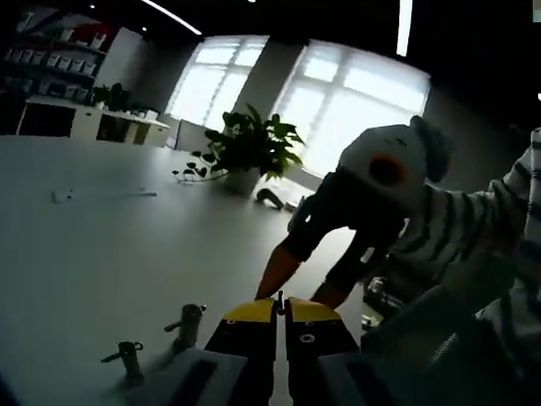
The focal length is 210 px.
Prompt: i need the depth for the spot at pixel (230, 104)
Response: The depth of the spot at pixel (230, 104) is 303.8 centimetres.

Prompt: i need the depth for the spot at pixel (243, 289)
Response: The depth of the spot at pixel (243, 289) is 32.6 centimetres.

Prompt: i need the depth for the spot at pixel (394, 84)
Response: The depth of the spot at pixel (394, 84) is 201.2 centimetres.

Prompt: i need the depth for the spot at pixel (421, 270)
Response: The depth of the spot at pixel (421, 270) is 115.3 centimetres.

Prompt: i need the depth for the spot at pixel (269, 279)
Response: The depth of the spot at pixel (269, 279) is 15.3 centimetres.

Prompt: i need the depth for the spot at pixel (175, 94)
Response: The depth of the spot at pixel (175, 94) is 357.6 centimetres.

